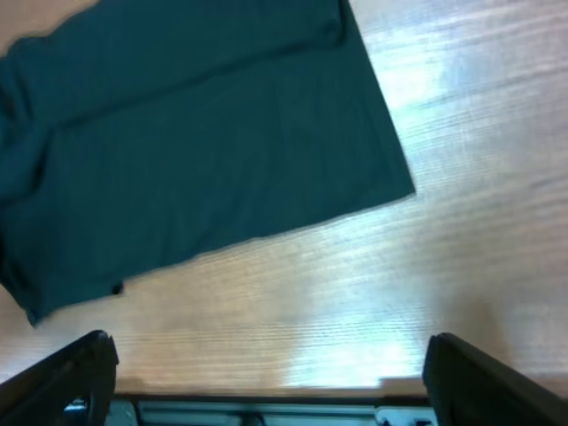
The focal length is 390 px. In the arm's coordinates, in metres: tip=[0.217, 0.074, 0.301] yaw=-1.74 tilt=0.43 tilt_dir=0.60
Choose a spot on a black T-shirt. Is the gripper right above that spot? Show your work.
Black T-shirt: at (176, 130)
Going straight down, the gripper lands at: (365, 209)
Offset right in the picture: about -0.220 m
Offset up in the picture: about 0.084 m
Picture right, in the arm's axes = (cos(yaw), sin(yaw)) = (cos(-1.74), sin(-1.74)) = (-0.168, -0.986)
Picture up, in the arm's axes = (-sin(yaw), cos(yaw)) = (0.986, -0.168)
Move = offset right * picture right + offset up * picture up = -0.220 * (-0.168, -0.986) + 0.084 * (0.986, -0.168) = (0.120, 0.203) m
Goal = tip + move = (0.217, 0.074) + (0.120, 0.203) = (0.337, 0.277) m
Distance to move = sqrt(0.120^2 + 0.203^2) = 0.236 m
Lined up (within 0.02 m)? 0.236 >= 0.02, so no
